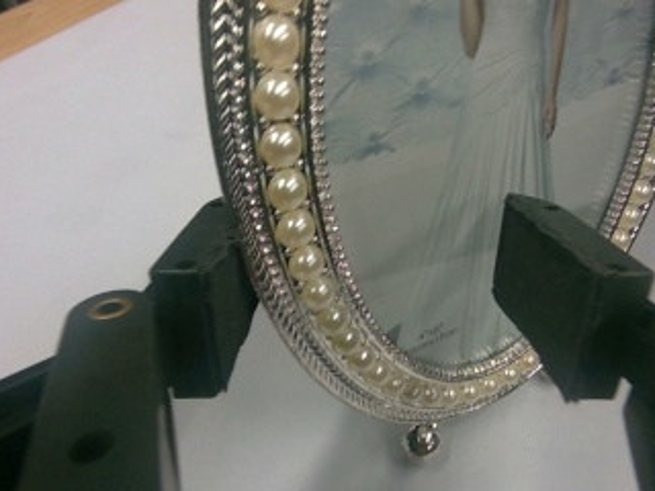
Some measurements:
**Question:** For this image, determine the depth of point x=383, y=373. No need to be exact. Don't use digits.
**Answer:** Ten centimetres.

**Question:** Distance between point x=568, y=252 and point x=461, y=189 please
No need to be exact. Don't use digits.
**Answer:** Three centimetres.

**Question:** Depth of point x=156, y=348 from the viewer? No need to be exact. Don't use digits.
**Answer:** Seven centimetres.

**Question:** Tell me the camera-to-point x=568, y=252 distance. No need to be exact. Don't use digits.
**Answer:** Eight centimetres.

